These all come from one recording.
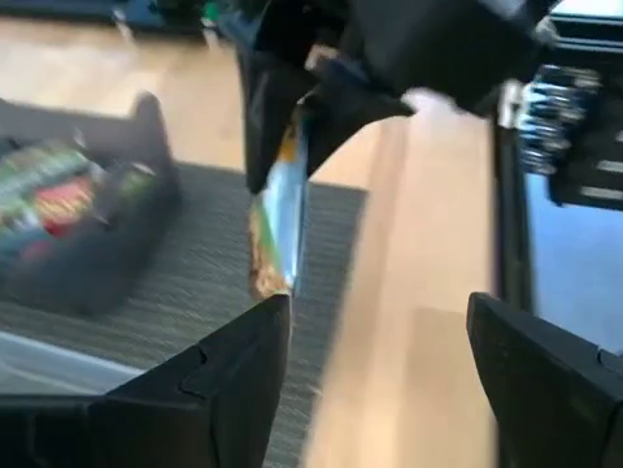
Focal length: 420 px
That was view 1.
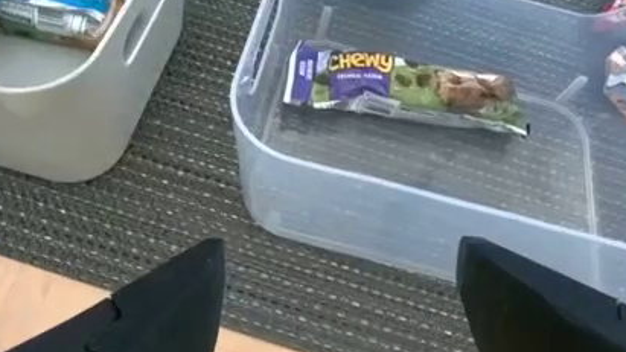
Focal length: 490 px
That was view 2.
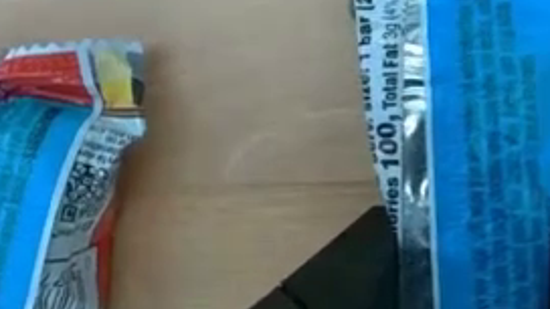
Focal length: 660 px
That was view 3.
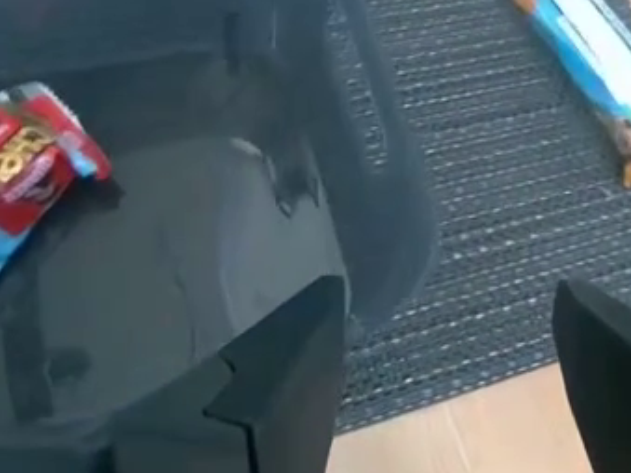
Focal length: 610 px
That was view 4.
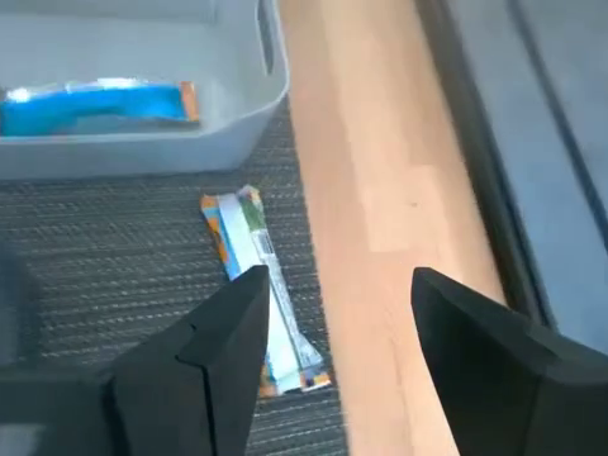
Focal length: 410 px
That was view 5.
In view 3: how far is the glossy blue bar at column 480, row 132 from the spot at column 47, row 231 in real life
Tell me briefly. They're about 6.7 cm apart.
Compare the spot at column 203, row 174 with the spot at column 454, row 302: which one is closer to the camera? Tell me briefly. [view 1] The spot at column 454, row 302 sits closer.
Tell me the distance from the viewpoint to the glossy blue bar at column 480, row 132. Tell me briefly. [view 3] I'd estimate 8.3 cm.
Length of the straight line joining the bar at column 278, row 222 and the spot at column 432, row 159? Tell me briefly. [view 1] They're about 19.9 cm apart.
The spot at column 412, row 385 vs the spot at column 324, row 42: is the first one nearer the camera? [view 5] Yes.
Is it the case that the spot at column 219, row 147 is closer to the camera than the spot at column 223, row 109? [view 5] Yes.
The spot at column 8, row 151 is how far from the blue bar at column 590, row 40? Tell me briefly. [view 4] roughly 21.0 cm
